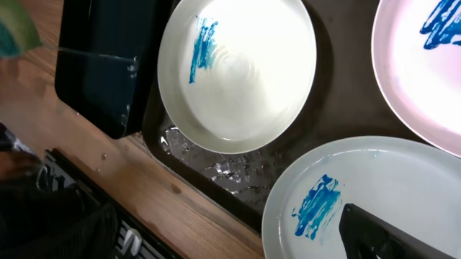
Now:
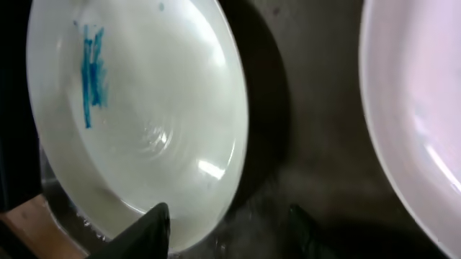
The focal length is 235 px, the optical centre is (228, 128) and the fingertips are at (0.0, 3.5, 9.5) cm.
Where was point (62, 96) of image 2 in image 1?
[175, 63]
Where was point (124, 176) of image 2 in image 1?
[214, 114]
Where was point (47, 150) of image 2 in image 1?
[162, 95]
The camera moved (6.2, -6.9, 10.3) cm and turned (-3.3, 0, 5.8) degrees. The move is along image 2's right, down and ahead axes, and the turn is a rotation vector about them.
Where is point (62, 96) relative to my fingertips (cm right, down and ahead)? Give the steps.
Match in image 1: (175, 63)
Lens distortion: small
Corrected for the turn = (175, 63) rotated by (3.3, 0, -5.8) degrees = (167, 54)
Shift in x = 167 - 62 = 105 px
Pixels from centre = 167 - 228 = -61 px
Depth = (focal length * move right - pixels from centre * move ahead) / shift = (235 * 6.2 - (-61) * 10.3) / 105 = (1457 - (-628.3)) / 105 = 2085.3 / 105 = 19.9 cm
Right of the camera ~ -14.3 cm
Down from the camera ~ -2.8 cm
From the fingertips = (right, down, depth) - fingertips = (-14.3, -2.8, 19.9) - (0.0, 3.5, 9.5) = (-14.3, -6.3, 10.4) cm
Between the fingers? no
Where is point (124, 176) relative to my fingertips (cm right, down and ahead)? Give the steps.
Match in image 1: (214, 114)
Lens distortion: small
Corrected for the turn = (214, 114) rotated by (3.3, 0, -5.8) degrees = (212, 102)
Shift in x = 212 - 124 = 88 px
Pixels from centre = 212 - 228 = -16 px
Depth = (focal length * move right - pixels from centre * move ahead) / shift = (235 * 6.2 - (-16) * 10.3) / 88 = (1457 - (-164.8)) / 88 = 1621.8 / 88 = 18.4 cm
Right of the camera = (x - centre x) * depth / focal length = (124 - 228) * 18.4 / 235 = -8.1 cm
Down from the camera = (y - centre y) * depth / focal length = (176 - 128) * 18.4 / 235 = 3.8 cm
From the fingertips = (right, down, depth) - fingertips = (-8.1, 3.8, 18.4) - (0.0, 3.5, 9.5) = (-8.1, 0.3, 8.9) cm
Between the fingers? no
